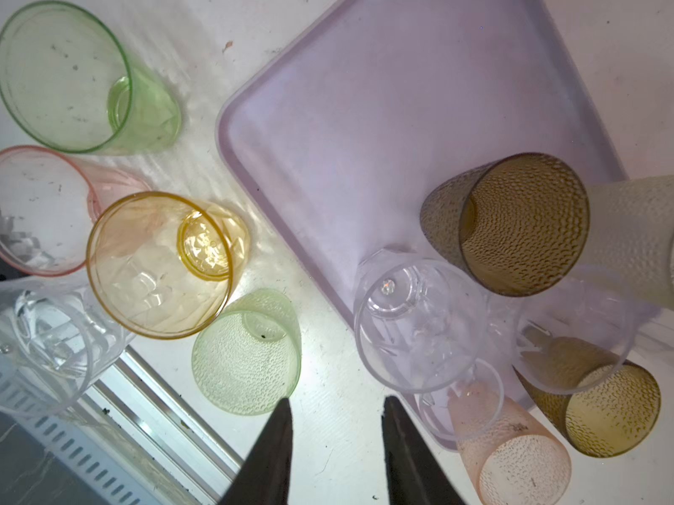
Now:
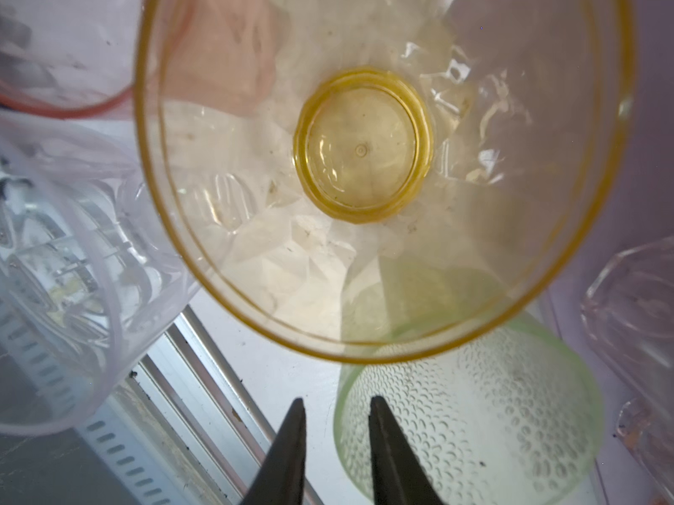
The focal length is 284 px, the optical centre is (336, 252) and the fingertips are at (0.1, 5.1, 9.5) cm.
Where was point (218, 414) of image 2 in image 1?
[170, 425]
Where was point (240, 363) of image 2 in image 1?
[177, 383]
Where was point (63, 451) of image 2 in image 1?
[61, 488]
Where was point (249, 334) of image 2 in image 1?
[179, 361]
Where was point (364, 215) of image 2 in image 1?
[224, 275]
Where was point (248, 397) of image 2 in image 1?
[188, 406]
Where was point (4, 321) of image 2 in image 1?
[12, 396]
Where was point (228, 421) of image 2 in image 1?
[179, 429]
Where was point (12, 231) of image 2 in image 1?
[26, 329]
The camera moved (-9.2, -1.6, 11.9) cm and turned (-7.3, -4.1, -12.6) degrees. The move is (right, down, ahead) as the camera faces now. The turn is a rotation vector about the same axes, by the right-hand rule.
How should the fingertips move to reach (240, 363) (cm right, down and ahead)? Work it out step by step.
Same point in image 1: (177, 383)
Lens distortion: small, but non-square pixels can throw off triangulation
Estimated depth: about 17.8 cm
Right of the camera: about -6.0 cm
Down from the camera: about 6.5 cm
Offset = (right, down, depth) - fingertips = (-6.0, 6.5, 17.8) - (0.1, 5.1, 9.5) = (-6.1, 1.4, 8.3) cm
Between the fingers? no
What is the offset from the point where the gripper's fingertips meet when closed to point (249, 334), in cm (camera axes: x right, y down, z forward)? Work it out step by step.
Same point in image 1: (179, 361)
Lens distortion: small
Corrected for the turn = (179, 361) rotated by (7.3, 4.1, 12.6) degrees = (194, 287)
Disparity in x = 194 - 249 = -55 px
Pixels from centre = 194 - 336 = -142 px
Depth = (focal length * move right - pixels from centre * move ahead) / disparity = (284 * (-9.2) - (-142) * 11.9) / (-55) = (-2612.8 - (-1689.8)) / (-55) = -923 / (-55) = 16.8 cm
Right of the camera: about -5.1 cm
Down from the camera: about 4.5 cm
Offset = (right, down, depth) - fingertips = (-5.1, 4.5, 16.8) - (0.1, 5.1, 9.5) = (-5.2, -0.6, 7.3) cm
Between the fingers? no
